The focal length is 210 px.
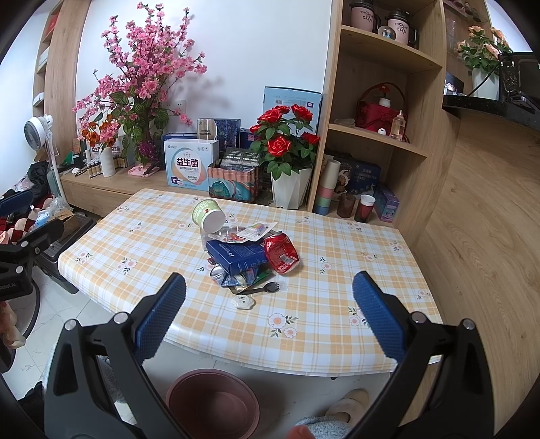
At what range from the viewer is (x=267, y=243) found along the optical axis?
50.6 centimetres

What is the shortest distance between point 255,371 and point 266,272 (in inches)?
20.88

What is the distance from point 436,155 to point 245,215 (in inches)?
30.74

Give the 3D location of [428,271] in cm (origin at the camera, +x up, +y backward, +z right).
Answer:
(-22.3, -64.3, 64.6)

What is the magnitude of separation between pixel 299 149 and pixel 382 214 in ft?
1.596

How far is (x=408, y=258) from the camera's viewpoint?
0.617 m

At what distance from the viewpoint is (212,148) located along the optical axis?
2.760 ft

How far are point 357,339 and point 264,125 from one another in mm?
708

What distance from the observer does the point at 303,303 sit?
454 mm

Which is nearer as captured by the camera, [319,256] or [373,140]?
[319,256]

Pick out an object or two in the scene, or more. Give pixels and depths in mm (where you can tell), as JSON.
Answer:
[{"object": "brown basin", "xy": [213, 401]}, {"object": "desk", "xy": [337, 263], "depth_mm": 582}]

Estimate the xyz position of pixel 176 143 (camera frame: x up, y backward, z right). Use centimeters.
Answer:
(34.1, -86.0, -44.0)

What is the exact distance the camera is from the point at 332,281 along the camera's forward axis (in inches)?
20.51

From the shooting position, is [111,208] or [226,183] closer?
[226,183]

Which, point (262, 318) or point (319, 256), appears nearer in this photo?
point (262, 318)

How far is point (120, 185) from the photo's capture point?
0.972m

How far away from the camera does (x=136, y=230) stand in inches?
23.81

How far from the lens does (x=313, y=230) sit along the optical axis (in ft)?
2.351
